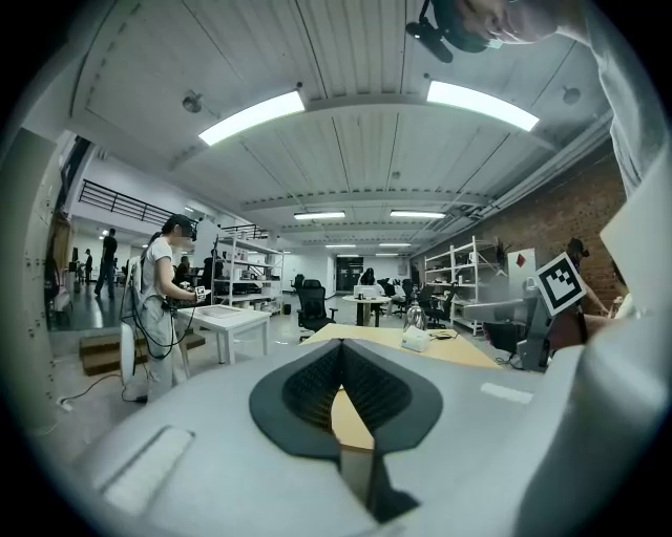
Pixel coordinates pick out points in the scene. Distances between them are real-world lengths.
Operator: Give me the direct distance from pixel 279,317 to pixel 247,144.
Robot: 4.05 metres.
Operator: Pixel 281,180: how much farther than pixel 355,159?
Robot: 0.53 metres.
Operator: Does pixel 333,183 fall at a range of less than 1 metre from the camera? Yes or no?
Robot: No.
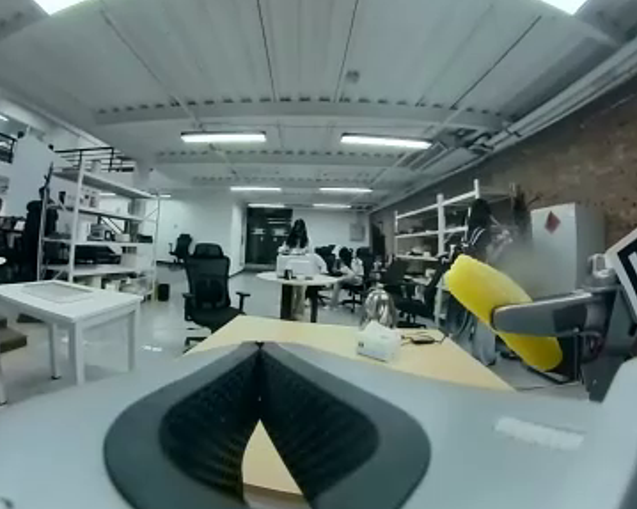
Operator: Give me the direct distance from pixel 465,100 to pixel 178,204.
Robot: 5.41 metres.
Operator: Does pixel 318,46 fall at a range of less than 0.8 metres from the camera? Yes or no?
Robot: No.
